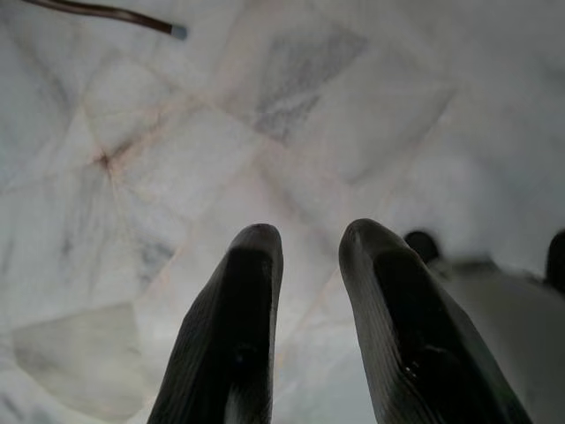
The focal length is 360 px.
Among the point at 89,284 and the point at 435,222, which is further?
the point at 89,284

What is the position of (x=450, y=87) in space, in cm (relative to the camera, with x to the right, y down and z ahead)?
(28.9, -22.0, 62.9)

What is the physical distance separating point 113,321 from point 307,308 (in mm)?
455

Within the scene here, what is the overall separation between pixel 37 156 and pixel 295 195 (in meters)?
0.648

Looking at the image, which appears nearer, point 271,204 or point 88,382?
point 271,204

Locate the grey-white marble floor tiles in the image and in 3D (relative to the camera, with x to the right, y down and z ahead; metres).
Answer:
(133,177), at (-0.333, -0.076, 0.781)

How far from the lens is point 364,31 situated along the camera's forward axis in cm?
66.3

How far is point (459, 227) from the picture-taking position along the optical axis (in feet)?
2.059

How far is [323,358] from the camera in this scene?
68.1 cm

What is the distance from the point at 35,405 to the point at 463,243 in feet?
3.440

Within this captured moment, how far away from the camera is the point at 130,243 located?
784 millimetres

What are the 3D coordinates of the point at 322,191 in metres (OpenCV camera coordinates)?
(0.068, -0.039, 0.680)

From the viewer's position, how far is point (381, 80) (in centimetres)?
65.6

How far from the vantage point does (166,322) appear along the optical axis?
77.0 cm

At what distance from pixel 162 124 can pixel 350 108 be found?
39.3 centimetres

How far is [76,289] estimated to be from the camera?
83.3 centimetres

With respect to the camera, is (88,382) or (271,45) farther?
(88,382)

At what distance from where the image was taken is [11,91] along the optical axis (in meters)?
0.885
